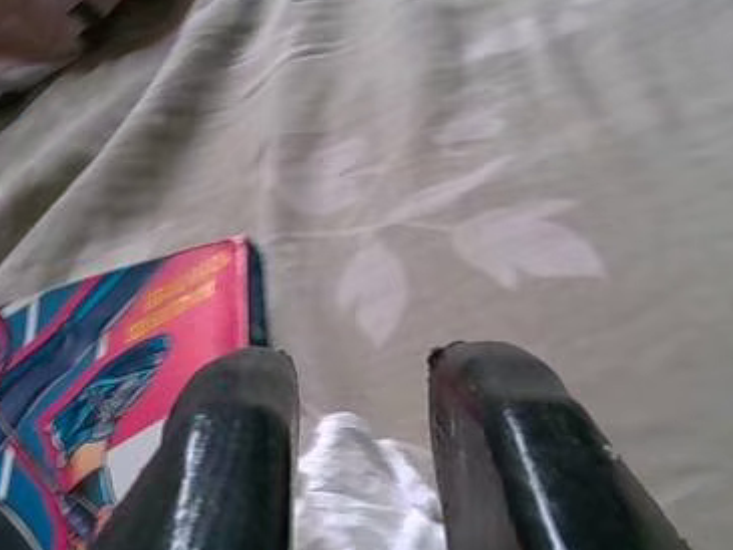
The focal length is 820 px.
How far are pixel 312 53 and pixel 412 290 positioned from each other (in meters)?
0.130

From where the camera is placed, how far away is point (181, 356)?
22.2 centimetres

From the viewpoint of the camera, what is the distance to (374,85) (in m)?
0.289

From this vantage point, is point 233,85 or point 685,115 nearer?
point 685,115

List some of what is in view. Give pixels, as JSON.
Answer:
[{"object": "crumpled clear wrapper", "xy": [366, 534]}]

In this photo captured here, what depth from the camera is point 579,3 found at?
28.4cm

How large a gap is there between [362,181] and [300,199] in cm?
2.1

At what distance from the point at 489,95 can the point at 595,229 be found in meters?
0.071

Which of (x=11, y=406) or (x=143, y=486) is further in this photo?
(x=11, y=406)

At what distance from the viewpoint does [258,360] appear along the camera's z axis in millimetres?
91

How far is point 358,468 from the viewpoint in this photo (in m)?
0.171

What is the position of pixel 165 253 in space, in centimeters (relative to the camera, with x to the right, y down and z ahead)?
(-6.7, -0.6, 26.6)

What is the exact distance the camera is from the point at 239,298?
0.758 ft

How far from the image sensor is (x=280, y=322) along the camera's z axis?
0.753 ft

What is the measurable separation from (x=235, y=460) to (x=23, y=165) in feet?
0.975

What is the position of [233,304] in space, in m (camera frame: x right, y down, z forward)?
(-0.038, 0.009, 0.230)

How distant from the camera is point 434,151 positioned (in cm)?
25.7
